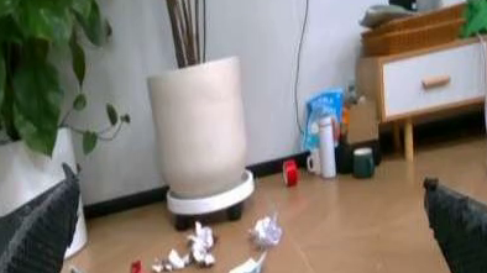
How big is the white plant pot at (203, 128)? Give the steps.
Real size ≈ 35.8 cm
Endpoints: (157, 137), (244, 122)
Size in pixels = √((244 - 157)² + (137 - 122)²) = 88 px
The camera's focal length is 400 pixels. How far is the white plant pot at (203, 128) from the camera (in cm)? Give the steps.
Distance = focal length · real size / size in pixels = 400 · 35.8 / 88 = 162.7 cm
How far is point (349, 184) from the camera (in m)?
1.744
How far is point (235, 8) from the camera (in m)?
2.004
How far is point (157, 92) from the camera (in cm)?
160.3
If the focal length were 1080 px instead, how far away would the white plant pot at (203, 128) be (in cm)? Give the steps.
Distance = focal length · real size / size in pixels = 1080 · 35.8 / 88 = 439.4 cm
